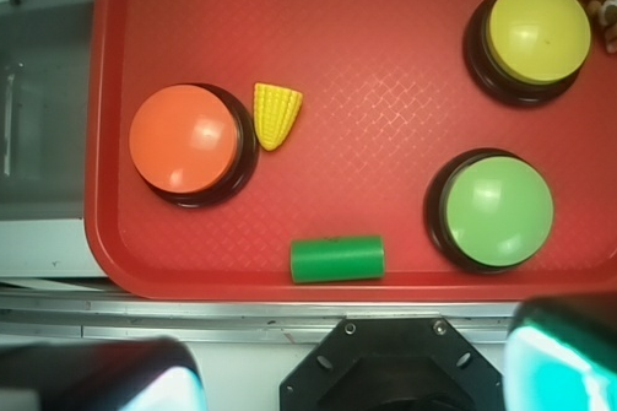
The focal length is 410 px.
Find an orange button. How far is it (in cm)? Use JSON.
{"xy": [185, 139], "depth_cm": 26.0}
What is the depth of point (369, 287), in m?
0.288
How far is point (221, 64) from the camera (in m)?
0.304
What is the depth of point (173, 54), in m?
0.304
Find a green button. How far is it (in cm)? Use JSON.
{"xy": [496, 207], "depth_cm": 26.6}
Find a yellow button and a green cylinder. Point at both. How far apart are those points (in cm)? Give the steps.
Yellow button: pixel (540, 33), depth: about 26.3 cm
Green cylinder: pixel (337, 260), depth: about 27.2 cm
Offset in the image plane: about 20.3 cm
Depth offset = 27.2 - 26.3 = 0.9 cm
Distance = sqrt(offset in the image plane^2 + depth offset^2) = sqrt(20.3^2 + 0.9^2) = 20.3 cm
